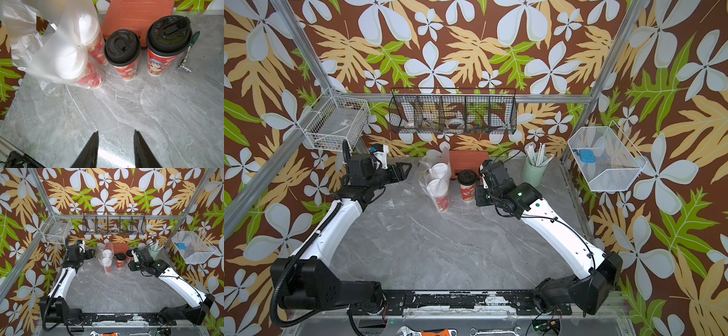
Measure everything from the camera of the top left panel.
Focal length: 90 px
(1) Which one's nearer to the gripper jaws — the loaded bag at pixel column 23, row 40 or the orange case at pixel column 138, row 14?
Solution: loaded bag
